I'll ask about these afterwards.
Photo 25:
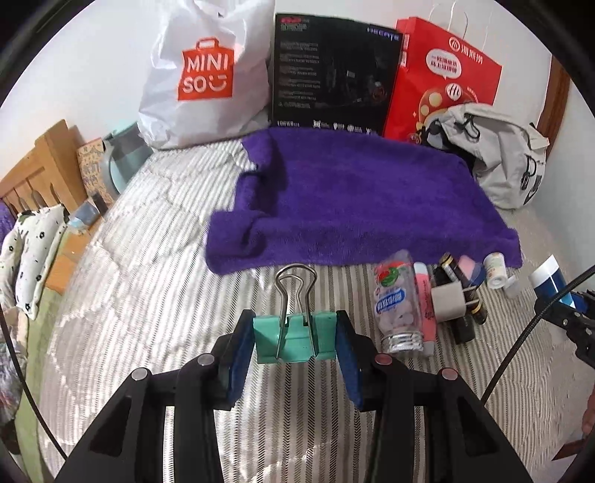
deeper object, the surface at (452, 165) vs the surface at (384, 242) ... the surface at (452, 165)
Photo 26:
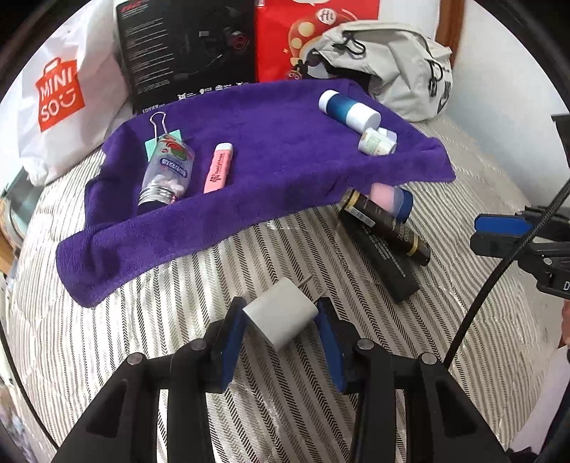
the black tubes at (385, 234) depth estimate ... 0.135 m
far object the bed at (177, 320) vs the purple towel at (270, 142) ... the purple towel
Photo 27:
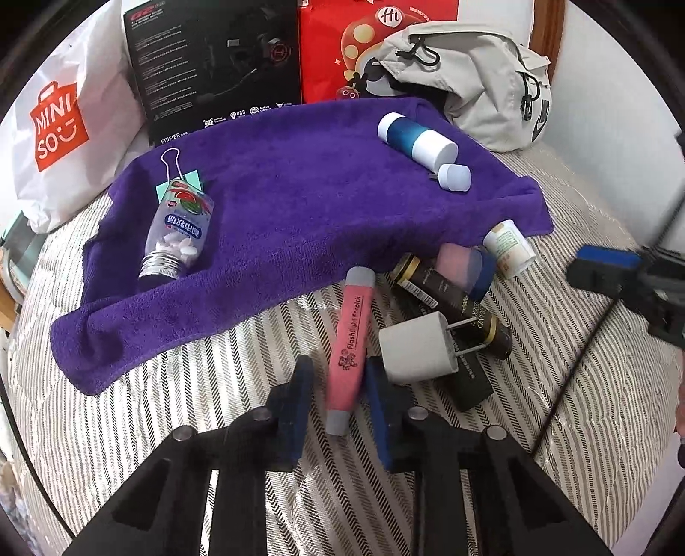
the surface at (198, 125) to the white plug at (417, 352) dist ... 0.363 m
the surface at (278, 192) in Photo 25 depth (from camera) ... 0.253 m
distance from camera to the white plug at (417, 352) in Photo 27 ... 0.103 m
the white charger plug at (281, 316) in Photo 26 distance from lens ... 0.100 m
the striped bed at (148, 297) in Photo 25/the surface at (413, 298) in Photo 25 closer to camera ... the surface at (413, 298) in Photo 25
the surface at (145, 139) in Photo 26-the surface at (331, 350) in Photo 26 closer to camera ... the surface at (331, 350) in Photo 26
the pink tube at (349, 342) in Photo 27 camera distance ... 0.122 m
